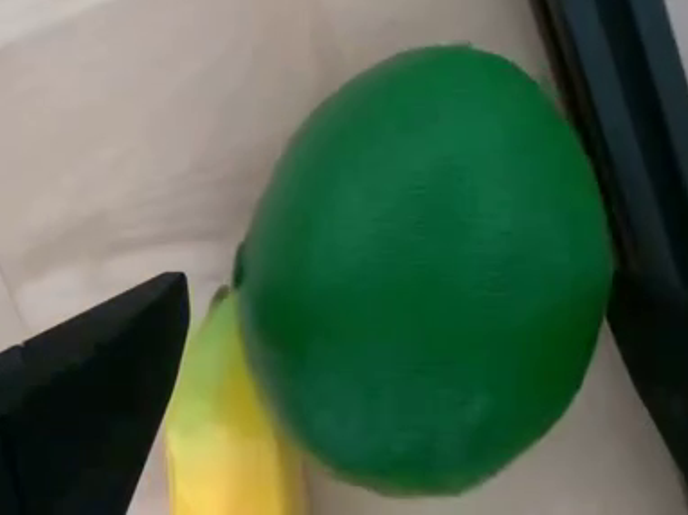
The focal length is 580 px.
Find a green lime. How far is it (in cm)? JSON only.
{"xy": [427, 267], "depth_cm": 8.9}
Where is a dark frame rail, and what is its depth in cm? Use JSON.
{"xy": [627, 81], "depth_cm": 12.0}
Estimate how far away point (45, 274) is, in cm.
15.3
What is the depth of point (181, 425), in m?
0.13
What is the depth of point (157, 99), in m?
0.14
